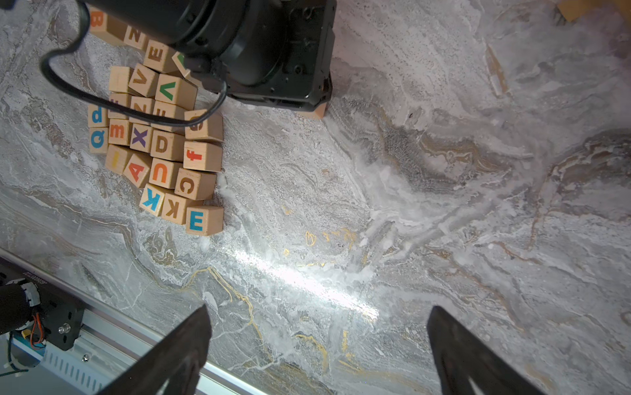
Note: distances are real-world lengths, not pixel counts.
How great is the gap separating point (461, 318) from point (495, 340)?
3.6cm

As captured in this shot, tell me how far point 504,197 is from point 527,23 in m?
0.158

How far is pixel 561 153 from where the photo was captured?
21.0 cm

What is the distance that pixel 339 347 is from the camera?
0.255 m

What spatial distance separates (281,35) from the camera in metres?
0.138

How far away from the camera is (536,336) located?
0.216 m

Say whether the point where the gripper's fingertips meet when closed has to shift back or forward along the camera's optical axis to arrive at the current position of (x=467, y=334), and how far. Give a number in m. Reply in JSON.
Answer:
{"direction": "back", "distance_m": 0.021}

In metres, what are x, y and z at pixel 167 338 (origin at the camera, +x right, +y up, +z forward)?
(-0.052, -0.047, 0.078)

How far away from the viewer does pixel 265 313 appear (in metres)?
0.272

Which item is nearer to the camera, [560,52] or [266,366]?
[560,52]

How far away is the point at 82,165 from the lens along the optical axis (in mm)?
325

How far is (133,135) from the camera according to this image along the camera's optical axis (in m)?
0.271

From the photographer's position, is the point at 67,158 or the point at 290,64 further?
the point at 67,158

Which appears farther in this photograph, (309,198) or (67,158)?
(67,158)

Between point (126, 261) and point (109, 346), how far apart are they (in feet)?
0.394

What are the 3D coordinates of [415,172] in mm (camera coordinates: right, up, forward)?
(106, 21, 236)

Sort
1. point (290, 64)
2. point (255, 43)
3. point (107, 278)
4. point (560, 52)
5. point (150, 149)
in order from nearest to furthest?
point (255, 43), point (290, 64), point (560, 52), point (150, 149), point (107, 278)

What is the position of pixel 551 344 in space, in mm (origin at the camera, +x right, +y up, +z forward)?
(228, -136, 214)

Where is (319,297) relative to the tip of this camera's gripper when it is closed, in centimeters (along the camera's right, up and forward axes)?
(0.5, -6.1, 16.3)

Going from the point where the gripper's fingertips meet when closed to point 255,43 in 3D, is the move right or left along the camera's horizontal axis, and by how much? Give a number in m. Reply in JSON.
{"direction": "left", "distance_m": 0.034}

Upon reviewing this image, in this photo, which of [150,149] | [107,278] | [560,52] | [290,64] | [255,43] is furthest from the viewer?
[107,278]

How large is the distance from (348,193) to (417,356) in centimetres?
17.9

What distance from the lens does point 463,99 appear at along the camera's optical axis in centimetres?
22.6

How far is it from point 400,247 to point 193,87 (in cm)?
30.5

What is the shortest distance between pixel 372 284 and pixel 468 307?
0.097m

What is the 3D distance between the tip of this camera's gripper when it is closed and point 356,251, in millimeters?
161

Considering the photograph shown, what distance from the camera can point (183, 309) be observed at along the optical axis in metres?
0.296
